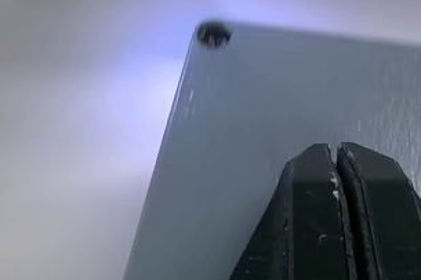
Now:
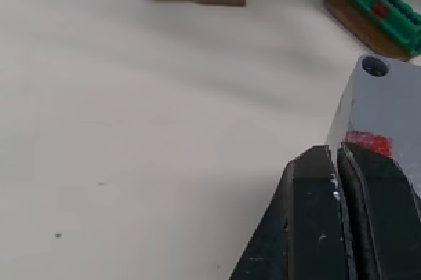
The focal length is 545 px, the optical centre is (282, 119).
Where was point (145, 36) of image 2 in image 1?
[30, 13]
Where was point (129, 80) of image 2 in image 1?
[21, 67]
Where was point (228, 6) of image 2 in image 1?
out of view
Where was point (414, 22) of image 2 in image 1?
out of view
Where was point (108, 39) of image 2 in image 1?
out of view
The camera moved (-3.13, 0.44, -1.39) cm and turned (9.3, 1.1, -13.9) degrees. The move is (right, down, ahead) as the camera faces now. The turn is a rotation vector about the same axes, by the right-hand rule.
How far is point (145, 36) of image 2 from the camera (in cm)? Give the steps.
Match in image 1: (30, 13)
Lens distortion: small
With the camera's turn undone = (30, 13) rotated by (-9.3, -1.1, 13.9) degrees = (46, 44)
Parallax in x = 46 - 145 = -99 px
Pixels from centre = 46 - 282 = -236 px
Depth = (focal length * move right - pixels from centre * move ahead) / parallax = (545 * (-3.13) - (-236) * (-1.39)) / (-99) = (-1705.85 - 328.04) / (-99) = -2033.89 / (-99) = 20.5 cm
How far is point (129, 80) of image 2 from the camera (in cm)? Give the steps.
Match in image 1: (21, 67)
Lens distortion: small
With the camera's turn undone = (21, 67) rotated by (-9.3, -1.1, 13.9) degrees = (21, 92)
Parallax in x = 21 - 129 = -108 px
Pixels from centre = 21 - 282 = -261 px
Depth = (focal length * move right - pixels from centre * move ahead) / parallax = (545 * (-3.13) - (-261) * (-1.39)) / (-108) = (-1705.85 - 362.79) / (-108) = -2068.64 / (-108) = 19.2 cm
